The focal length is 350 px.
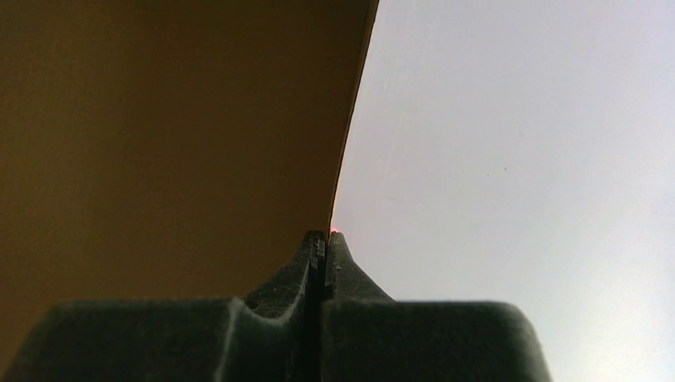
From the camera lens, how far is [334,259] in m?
0.10

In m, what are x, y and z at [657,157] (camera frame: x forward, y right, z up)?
(0.545, 0.508, 0.057)

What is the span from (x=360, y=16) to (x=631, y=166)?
0.60m

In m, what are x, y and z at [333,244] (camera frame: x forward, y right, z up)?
(0.121, -0.002, -0.018)

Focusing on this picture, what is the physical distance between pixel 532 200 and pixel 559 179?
53 millimetres

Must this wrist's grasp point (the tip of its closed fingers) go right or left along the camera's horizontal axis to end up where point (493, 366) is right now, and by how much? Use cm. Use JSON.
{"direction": "right", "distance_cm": 1.8}

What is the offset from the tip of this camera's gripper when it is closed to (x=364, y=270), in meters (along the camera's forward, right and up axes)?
(0.453, 0.049, -0.115)

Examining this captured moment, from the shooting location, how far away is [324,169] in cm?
17.2

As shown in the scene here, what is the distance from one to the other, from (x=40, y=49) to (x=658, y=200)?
780 millimetres

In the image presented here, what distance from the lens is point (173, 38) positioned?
0.548 ft

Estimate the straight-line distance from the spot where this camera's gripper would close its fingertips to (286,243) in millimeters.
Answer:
38

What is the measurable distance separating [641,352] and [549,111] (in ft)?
1.54

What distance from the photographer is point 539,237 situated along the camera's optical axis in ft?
1.90

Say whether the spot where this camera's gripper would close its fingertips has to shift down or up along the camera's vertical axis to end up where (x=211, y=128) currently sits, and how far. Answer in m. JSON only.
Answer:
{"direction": "up", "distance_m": 0.051}

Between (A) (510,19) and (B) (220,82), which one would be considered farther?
(A) (510,19)

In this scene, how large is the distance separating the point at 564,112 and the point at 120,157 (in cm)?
60.1

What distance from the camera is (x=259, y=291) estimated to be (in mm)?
79

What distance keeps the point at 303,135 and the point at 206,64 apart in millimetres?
59

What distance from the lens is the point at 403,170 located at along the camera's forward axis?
22.37 inches

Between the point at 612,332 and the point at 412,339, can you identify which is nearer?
the point at 412,339

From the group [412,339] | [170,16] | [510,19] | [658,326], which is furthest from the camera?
[658,326]

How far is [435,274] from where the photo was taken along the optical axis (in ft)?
1.97

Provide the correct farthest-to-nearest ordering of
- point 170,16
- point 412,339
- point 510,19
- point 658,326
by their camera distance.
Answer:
point 658,326 → point 510,19 → point 170,16 → point 412,339

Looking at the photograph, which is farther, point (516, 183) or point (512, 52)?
point (516, 183)

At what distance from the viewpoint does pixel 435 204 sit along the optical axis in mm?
574

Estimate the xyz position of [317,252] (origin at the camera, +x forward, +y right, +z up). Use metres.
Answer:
(0.114, -0.007, -0.020)

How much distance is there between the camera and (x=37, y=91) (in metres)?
0.17
